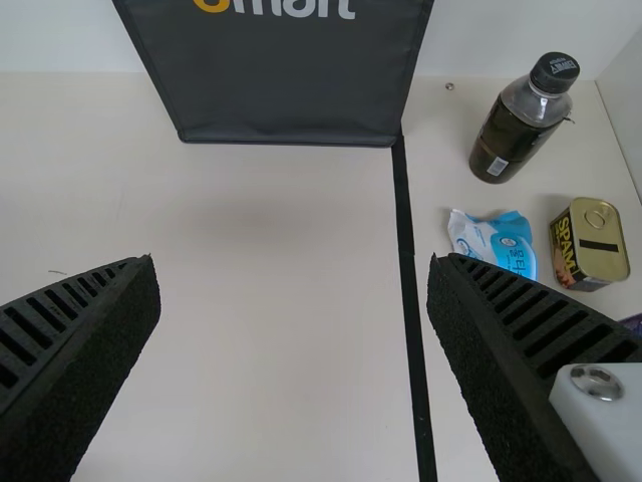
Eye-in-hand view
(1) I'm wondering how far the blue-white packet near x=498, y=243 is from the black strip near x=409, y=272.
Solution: 0.103 metres
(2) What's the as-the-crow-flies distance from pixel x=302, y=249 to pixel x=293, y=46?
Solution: 0.223 metres
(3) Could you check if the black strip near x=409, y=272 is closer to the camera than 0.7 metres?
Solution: yep
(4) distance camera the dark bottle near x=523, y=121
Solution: 0.427 metres
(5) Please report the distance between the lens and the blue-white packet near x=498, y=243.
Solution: 0.429 metres
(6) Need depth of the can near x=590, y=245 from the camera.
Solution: 0.442 metres
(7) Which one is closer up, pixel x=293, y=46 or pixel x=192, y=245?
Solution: pixel x=293, y=46
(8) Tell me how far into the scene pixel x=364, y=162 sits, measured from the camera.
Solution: 0.538 metres
